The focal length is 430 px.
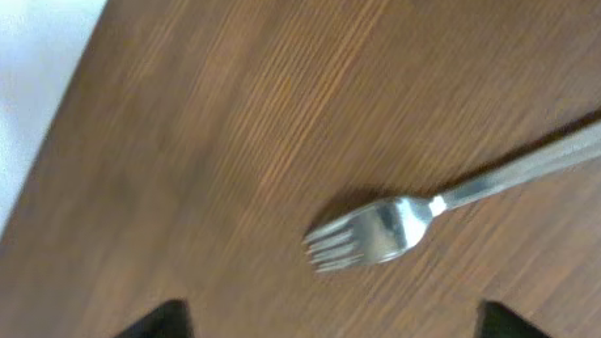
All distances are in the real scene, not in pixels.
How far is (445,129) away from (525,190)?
0.05 meters

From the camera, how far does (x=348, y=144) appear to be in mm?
213

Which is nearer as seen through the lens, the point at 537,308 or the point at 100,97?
the point at 537,308

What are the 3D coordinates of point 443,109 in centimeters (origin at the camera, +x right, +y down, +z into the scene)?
(6.8, -2.8, 19.7)

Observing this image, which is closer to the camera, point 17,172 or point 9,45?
point 9,45

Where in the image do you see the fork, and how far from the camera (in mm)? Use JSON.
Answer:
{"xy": [489, 186], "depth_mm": 191}

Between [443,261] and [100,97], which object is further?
[100,97]

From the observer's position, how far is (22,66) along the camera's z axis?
242 mm

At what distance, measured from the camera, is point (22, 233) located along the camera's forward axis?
294mm

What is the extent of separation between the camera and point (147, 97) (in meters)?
0.25

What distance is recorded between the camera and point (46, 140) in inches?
11.01

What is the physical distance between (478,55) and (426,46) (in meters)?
0.02

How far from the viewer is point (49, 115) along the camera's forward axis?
0.28 meters

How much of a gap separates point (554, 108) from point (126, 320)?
26.7cm

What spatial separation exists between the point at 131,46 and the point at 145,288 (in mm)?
144

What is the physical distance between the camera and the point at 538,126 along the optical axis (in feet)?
0.60

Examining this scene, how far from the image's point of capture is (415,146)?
203 mm

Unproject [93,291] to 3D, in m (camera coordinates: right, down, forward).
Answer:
(-0.130, 0.077, 0.277)
